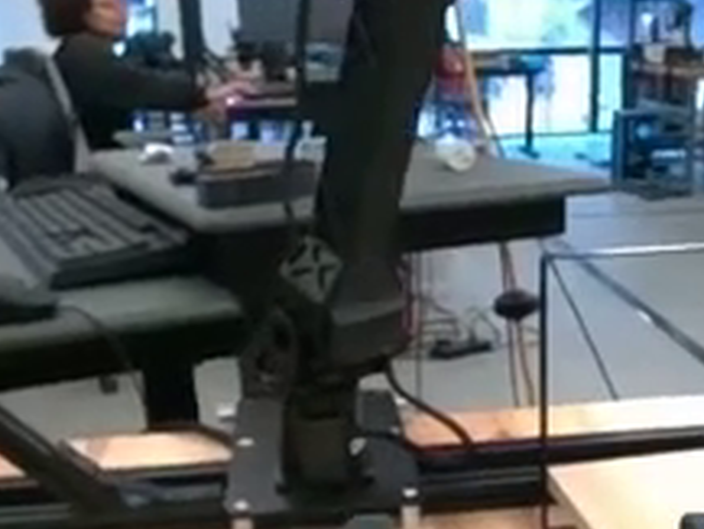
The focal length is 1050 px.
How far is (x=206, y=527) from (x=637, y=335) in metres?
3.055

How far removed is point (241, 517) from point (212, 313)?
0.346m

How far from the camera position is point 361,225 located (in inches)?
24.39

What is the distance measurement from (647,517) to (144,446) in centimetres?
40.7

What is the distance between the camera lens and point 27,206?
52.60 inches

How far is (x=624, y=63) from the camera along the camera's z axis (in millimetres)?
5079

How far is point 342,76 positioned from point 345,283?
120 mm

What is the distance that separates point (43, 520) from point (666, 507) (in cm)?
38.9

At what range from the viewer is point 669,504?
591 mm

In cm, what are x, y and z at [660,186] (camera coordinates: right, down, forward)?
(150.2, -37.4, 505.5)

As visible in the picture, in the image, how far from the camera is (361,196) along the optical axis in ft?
2.007

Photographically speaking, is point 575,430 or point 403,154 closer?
point 403,154

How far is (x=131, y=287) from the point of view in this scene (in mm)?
1050

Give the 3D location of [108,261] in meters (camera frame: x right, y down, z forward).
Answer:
(-0.234, 0.000, 1.059)

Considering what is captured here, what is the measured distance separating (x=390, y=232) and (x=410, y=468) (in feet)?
0.557

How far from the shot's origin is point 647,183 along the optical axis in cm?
509.5

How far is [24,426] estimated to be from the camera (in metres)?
0.683

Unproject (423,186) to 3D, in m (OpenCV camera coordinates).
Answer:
(0.080, -0.082, 1.148)

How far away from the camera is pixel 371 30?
1.873 feet
